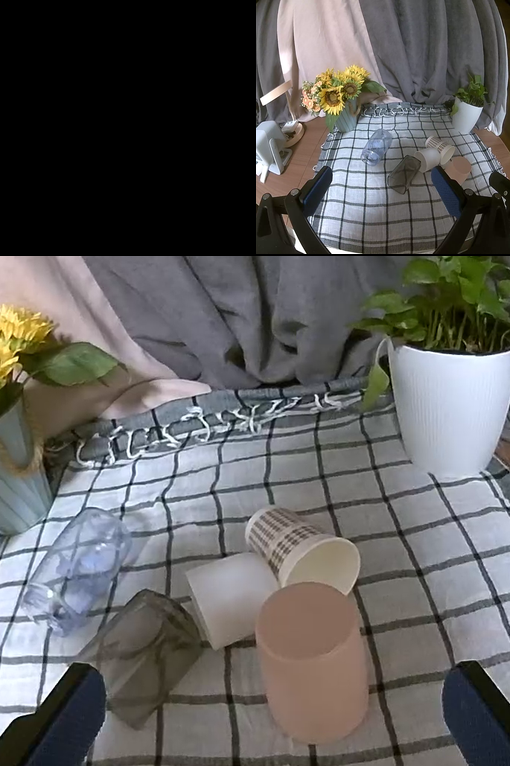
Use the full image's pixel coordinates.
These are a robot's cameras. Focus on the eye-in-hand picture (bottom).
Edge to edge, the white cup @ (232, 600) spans 69 mm.
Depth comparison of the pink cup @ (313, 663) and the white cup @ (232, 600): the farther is the white cup.
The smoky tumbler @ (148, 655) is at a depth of 368 mm.
